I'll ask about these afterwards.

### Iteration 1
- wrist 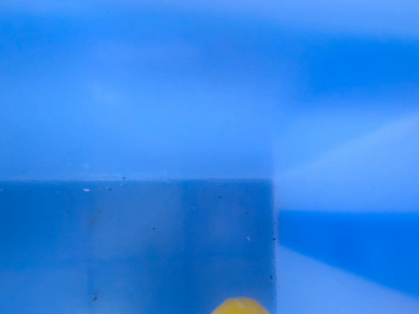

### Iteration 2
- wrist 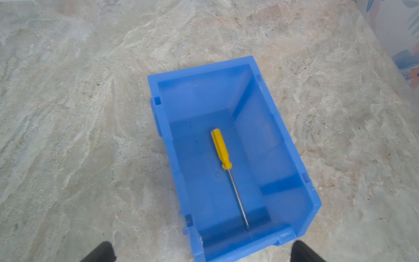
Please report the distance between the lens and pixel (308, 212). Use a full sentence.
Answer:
The distance from the camera to pixel (308, 212) is 21.5 cm.
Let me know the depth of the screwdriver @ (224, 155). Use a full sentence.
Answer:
Along the camera's viewing axis, the screwdriver @ (224, 155) is 31.3 cm out.
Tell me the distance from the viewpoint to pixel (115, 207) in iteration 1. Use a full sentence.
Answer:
Relative to the camera, pixel (115, 207) in iteration 1 sits at a depth of 13.6 cm.

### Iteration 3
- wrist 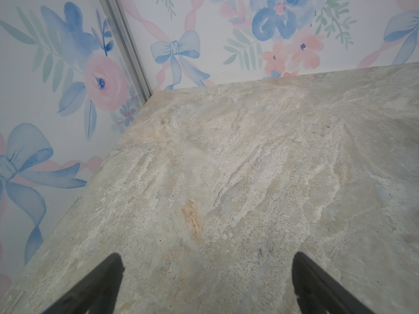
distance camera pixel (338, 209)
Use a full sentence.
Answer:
The distance from the camera to pixel (338, 209) is 20.0 cm.
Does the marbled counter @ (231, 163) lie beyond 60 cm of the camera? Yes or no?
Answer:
No
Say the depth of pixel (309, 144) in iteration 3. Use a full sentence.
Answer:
The range from the camera to pixel (309, 144) in iteration 3 is 27.7 cm.
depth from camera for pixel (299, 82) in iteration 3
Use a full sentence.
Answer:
Looking through the camera, pixel (299, 82) in iteration 3 is about 44.2 cm away.
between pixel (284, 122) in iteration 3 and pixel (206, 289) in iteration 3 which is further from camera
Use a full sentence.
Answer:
Between pixel (284, 122) in iteration 3 and pixel (206, 289) in iteration 3, the object deeper in the scene is pixel (284, 122) in iteration 3.
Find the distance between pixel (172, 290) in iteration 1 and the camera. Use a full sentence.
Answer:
The estimated depth of pixel (172, 290) in iteration 1 from the camera is 13.2 cm.
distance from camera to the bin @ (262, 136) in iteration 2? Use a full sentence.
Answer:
The bin @ (262, 136) in iteration 2 is at a depth of 27.6 cm.
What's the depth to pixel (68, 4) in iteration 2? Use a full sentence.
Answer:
Relative to the camera, pixel (68, 4) in iteration 2 sits at a depth of 41.4 cm.
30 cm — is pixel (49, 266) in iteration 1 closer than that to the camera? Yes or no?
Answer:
Yes
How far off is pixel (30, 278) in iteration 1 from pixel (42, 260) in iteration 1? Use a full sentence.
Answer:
The Euclidean distance from pixel (42, 260) in iteration 1 to pixel (30, 278) in iteration 1 measures 0.9 cm.
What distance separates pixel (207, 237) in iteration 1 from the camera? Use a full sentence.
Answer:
Pixel (207, 237) in iteration 1 has a depth from the camera of 13.6 cm.
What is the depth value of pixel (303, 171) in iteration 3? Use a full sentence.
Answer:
Looking through the camera, pixel (303, 171) in iteration 3 is about 24.4 cm away.
